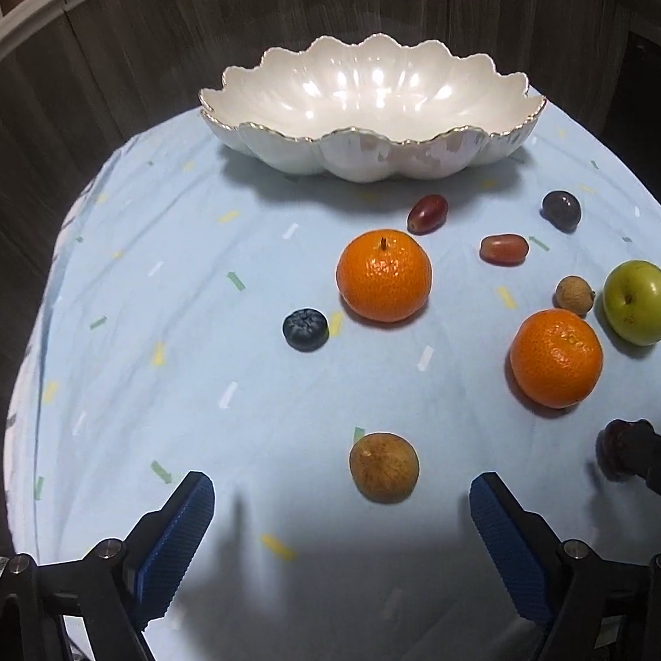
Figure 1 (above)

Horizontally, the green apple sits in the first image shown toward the right.
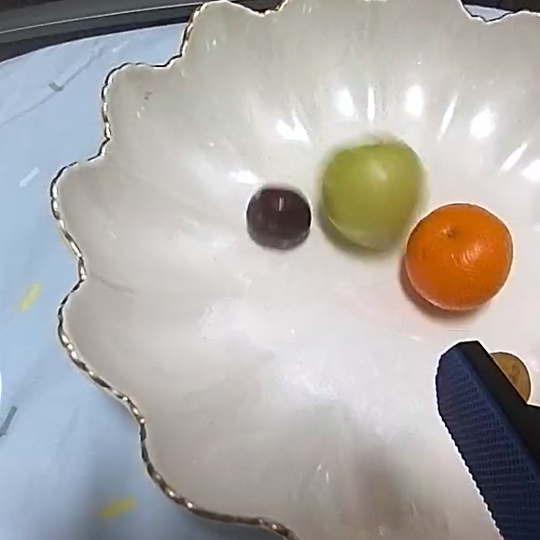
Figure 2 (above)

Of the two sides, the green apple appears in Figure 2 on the right.
